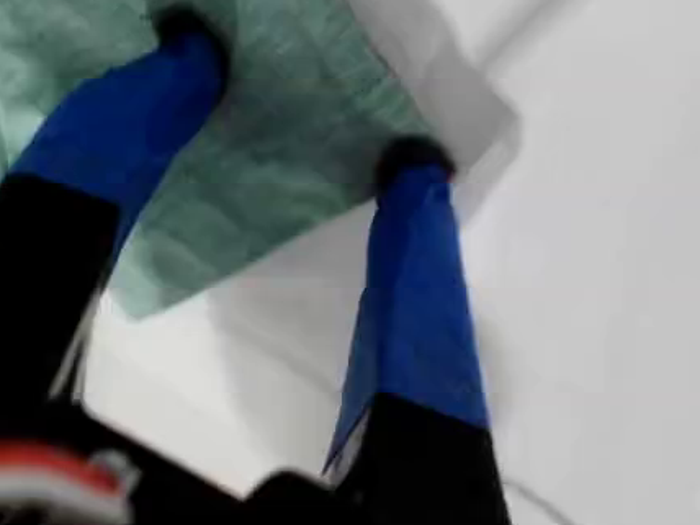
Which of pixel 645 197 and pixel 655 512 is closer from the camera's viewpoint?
pixel 645 197

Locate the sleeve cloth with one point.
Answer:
[275, 89]

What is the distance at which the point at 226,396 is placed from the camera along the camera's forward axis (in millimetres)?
301

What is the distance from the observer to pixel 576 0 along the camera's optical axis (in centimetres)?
17.9

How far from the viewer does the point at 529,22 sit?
0.18 meters

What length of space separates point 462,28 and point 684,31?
0.05 metres

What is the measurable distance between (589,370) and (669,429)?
3.2 centimetres

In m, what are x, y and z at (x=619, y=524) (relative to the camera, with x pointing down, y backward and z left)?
(0.090, -0.276, -0.092)

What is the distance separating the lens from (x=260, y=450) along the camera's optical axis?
1.036 ft

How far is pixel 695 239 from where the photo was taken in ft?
0.68

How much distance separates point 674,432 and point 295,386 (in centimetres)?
12.7

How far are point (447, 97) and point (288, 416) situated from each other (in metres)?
0.15

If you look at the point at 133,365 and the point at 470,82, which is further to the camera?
the point at 133,365

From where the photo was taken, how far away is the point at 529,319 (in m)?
0.24

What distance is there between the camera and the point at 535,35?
0.19 m

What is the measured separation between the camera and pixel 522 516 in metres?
0.29

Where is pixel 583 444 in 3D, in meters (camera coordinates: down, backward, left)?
(0.059, -0.260, -0.075)

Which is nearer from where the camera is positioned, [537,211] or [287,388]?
[537,211]
